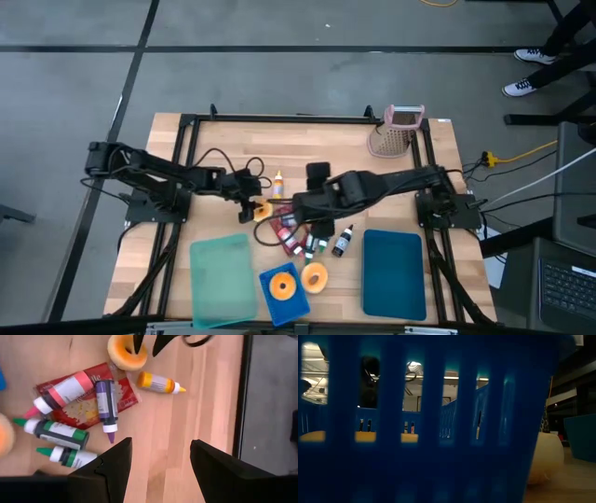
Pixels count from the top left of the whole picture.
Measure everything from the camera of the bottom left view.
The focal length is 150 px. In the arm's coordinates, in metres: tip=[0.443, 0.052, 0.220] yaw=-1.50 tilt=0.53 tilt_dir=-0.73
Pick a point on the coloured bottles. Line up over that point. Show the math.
Coloured bottles: at (61, 432)
Spot straight below the gripper: (114, 428)
Error right in the image ≈ -0.089 m
Error up in the image ≈ -0.005 m
Image right, in the arm's axes = (cos(yaw), sin(yaw)) = (cos(-1.50), sin(-1.50)) = (0.071, -0.997)
Image up, in the arm's axes = (-sin(yaw), cos(yaw)) = (0.997, 0.071)
Move = error right · image right + error up · image up = -0.089 · (0.071, -0.997) + (-0.005) · (0.997, 0.071) = (-0.011, 0.088) m
Target = tip + move = (0.443, 0.052) + (-0.011, 0.088) = (0.432, 0.140) m
Distance to move = √((-0.011)² + 0.088²) = 0.089 m
Lined up to begin with (within 0.02 m)? 0.089 ≥ 0.02, so no
